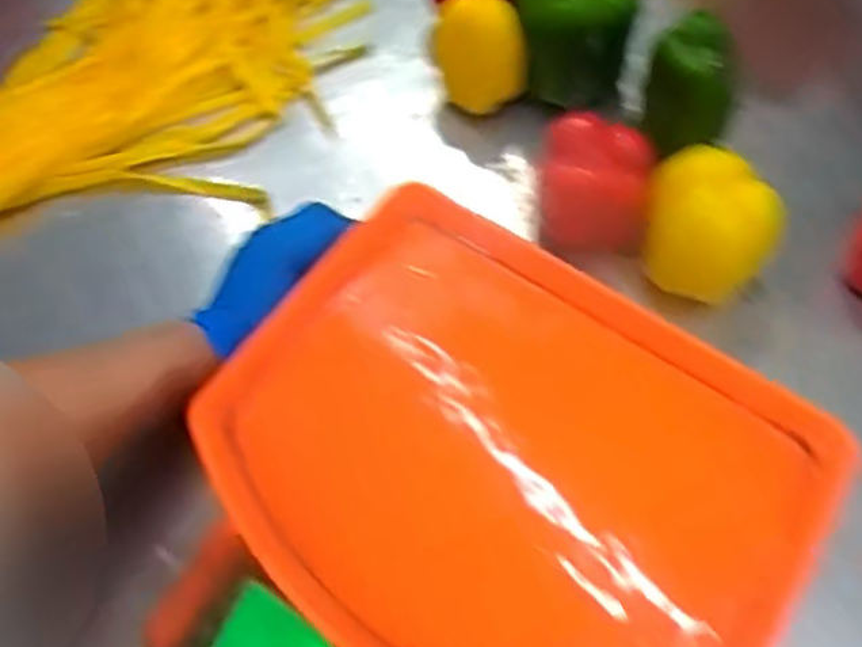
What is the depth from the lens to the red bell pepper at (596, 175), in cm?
64.3
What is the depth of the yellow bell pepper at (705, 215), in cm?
62.8
